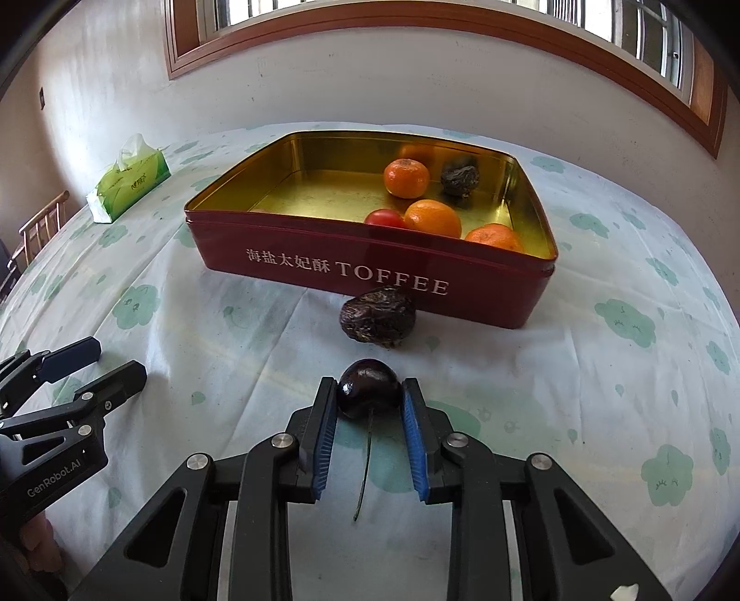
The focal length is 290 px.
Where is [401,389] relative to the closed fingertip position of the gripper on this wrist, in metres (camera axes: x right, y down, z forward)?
(0.012, -0.005, -0.013)

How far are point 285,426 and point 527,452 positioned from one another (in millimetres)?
114

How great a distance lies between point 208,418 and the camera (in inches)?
4.70

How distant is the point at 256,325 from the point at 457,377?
0.374 ft

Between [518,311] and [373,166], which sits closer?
[518,311]

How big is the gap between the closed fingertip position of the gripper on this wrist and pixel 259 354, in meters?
0.06

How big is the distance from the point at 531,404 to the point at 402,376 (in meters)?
0.07

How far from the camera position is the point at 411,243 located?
130mm

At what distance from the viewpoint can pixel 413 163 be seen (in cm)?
22.9

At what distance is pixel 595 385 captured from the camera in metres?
0.12

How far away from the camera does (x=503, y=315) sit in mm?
146

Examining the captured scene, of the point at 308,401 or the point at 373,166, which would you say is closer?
the point at 308,401

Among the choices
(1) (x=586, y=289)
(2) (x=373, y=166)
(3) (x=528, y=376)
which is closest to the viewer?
(3) (x=528, y=376)

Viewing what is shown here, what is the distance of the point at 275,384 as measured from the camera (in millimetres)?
133

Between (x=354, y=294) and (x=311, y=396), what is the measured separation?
6.7 cm

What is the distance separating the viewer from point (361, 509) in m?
0.10

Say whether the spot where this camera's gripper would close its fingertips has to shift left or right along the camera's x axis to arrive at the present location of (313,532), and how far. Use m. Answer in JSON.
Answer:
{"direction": "left", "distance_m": 0.023}

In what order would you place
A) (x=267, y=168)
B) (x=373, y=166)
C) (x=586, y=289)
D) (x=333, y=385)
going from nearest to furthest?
(x=333, y=385) → (x=586, y=289) → (x=267, y=168) → (x=373, y=166)

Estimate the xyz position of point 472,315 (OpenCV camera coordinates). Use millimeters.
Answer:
(58, 1, 152)

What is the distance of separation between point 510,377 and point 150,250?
314 millimetres

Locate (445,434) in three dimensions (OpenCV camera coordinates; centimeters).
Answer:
(2.3, 3.7, 8.0)

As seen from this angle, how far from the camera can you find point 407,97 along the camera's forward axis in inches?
18.53

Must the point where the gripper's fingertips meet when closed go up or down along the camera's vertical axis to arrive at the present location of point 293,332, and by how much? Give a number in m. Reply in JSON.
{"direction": "up", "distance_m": 0.026}

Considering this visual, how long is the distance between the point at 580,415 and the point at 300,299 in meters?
0.17

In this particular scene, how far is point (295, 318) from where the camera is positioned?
0.521 ft

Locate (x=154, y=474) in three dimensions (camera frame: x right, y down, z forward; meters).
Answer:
(-0.108, 0.081, 0.096)
